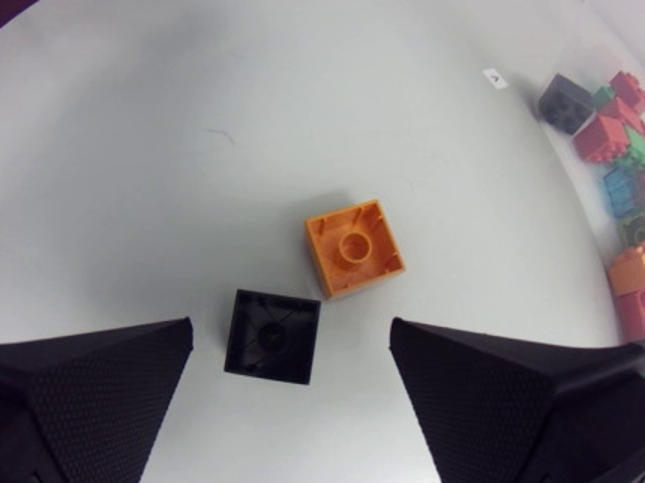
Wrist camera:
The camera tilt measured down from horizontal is 72°.
